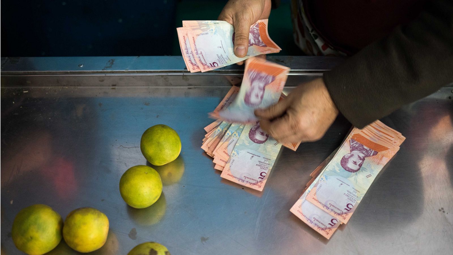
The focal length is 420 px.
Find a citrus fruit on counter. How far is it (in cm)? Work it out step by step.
Position in the image: (85, 229)
Edges: (64, 240), (108, 218)
Size in pixels = √((108 - 64)² + (240 - 218)²) = 49 px
Actual size ≈ 6.8 cm
Depth = focal length × actual size / size in pixels = 420 × 6.8 / 49 = 58.3 cm
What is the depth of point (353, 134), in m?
0.751
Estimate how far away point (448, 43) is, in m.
0.566
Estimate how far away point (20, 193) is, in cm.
68.4
